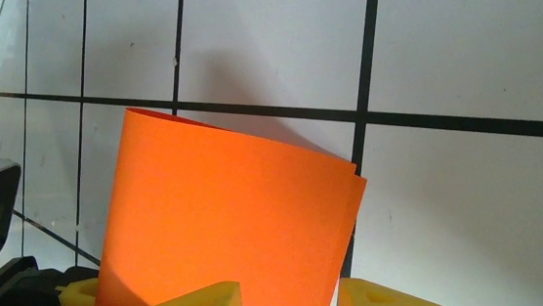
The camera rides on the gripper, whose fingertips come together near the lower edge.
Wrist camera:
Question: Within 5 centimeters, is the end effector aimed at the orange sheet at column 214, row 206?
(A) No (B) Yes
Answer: B

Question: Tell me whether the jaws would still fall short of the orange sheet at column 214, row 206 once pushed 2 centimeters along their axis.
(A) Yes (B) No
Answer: A

